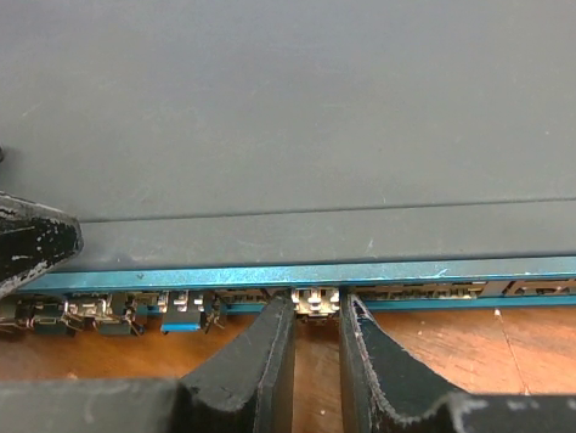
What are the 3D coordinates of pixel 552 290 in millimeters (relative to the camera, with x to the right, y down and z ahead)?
(78, 21, 134)

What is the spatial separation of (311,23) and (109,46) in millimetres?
73

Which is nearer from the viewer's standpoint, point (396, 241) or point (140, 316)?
point (396, 241)

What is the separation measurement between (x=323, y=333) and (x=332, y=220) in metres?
0.048

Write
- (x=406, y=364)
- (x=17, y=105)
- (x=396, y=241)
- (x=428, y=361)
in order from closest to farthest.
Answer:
(x=406, y=364)
(x=396, y=241)
(x=428, y=361)
(x=17, y=105)

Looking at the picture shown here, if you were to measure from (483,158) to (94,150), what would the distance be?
122 mm

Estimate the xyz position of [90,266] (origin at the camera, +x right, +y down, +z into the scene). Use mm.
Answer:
(-57, 15, 143)

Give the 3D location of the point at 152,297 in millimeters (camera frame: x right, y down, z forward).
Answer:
(-40, 24, 145)

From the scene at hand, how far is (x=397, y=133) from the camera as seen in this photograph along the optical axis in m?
0.146

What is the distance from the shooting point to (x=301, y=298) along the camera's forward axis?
0.450ft

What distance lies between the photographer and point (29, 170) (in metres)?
0.161

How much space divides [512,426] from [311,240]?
103 mm

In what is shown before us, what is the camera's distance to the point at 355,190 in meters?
0.139

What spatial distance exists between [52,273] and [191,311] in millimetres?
42

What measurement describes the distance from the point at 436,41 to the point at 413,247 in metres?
0.074

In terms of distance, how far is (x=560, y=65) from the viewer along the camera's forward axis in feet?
0.481

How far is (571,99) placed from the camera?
14.1 centimetres

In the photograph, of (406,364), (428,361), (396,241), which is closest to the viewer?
(406,364)

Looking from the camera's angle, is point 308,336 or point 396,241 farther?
point 308,336

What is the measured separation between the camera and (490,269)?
0.403ft

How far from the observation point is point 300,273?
5.12 inches

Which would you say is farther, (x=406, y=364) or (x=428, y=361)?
(x=428, y=361)

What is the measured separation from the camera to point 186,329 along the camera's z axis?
14.0cm
